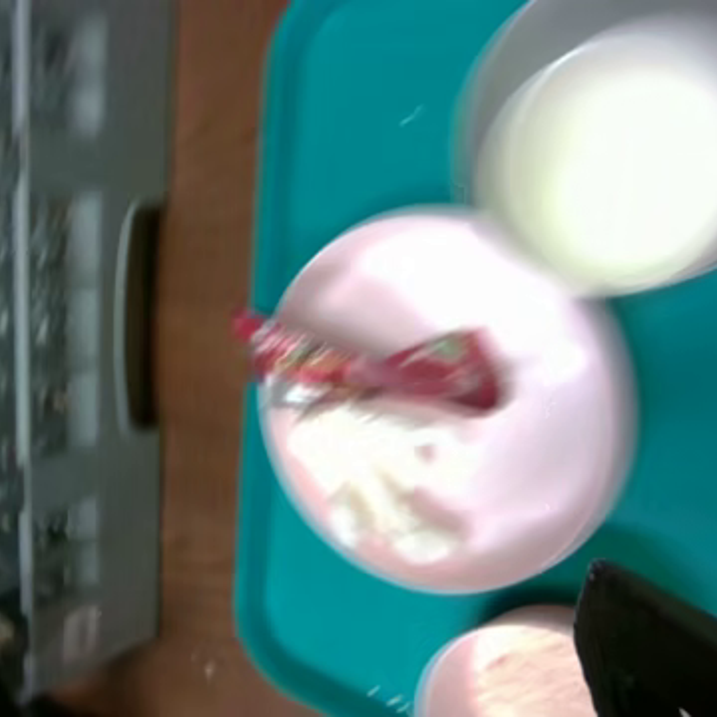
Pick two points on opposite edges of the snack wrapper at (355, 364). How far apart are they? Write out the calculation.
True span ≈ 12.6 cm
Edge pixels: (252, 356), (504, 378)
Span in the image = sqrt((504 - 252)^2 + (378 - 356)^2) = 253 px
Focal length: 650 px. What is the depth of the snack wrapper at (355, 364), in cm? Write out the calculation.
Distance from the camera = focal length * true span / span in the image = 650 * 12.6 / 253 = 32.4 cm
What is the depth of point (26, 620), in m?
0.408
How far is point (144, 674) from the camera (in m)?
0.498
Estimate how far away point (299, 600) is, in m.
0.404
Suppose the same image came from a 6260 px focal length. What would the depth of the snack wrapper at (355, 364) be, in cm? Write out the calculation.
Distance from the camera = focal length * true span / span in the image = 6260 * 12.6 / 253 = 311.8 cm
